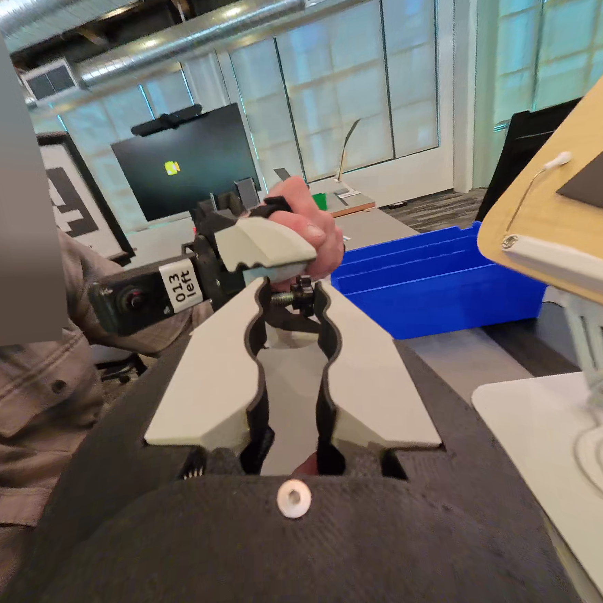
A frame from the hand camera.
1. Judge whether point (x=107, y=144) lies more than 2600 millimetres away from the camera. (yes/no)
yes
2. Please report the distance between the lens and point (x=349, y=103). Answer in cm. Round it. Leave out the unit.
455
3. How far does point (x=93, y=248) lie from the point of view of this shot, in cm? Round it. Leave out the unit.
70
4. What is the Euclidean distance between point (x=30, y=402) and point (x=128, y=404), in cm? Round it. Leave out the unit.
32
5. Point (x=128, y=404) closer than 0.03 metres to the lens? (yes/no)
no
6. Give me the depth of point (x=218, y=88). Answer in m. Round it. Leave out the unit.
4.18
